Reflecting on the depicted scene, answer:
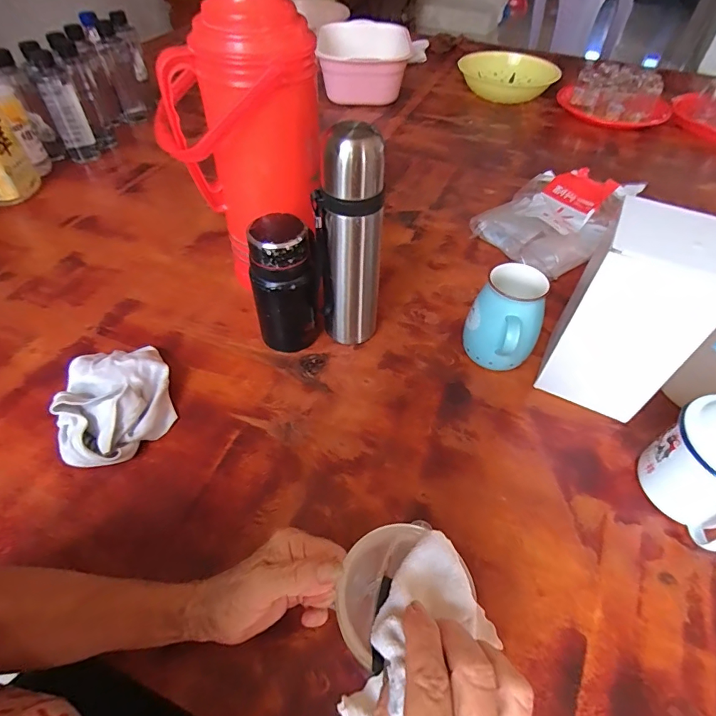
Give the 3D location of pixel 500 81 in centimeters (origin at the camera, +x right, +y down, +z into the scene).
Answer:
(37.4, -72.8, 115.5)

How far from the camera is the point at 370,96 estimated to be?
3.509ft

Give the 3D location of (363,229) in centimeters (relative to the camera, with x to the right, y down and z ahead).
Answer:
(0.5, -12.9, 43.8)

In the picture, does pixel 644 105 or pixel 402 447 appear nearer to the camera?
pixel 402 447

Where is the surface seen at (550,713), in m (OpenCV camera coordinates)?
(0.144, 0.266, 0.328)

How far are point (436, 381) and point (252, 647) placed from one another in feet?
1.062

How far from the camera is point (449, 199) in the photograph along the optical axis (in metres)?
0.797

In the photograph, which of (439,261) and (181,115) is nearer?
(439,261)

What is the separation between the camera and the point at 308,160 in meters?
0.539

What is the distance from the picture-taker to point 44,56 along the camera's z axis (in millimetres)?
760

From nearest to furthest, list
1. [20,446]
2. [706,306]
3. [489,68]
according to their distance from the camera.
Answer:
[706,306] < [20,446] < [489,68]

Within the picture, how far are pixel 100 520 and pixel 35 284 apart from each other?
40.1cm

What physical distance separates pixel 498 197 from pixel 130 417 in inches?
27.63

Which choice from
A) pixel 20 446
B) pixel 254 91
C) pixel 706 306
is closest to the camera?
pixel 706 306

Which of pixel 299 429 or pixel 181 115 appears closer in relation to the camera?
pixel 299 429

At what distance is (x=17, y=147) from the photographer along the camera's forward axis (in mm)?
749

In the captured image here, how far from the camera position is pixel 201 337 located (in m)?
0.568

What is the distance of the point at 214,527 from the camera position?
0.410 meters

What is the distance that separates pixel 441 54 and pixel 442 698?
163.1 centimetres

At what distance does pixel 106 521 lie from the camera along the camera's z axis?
1.354 feet

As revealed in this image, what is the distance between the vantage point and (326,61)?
1036 millimetres

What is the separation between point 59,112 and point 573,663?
43.82 inches

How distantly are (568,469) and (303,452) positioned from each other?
278 millimetres
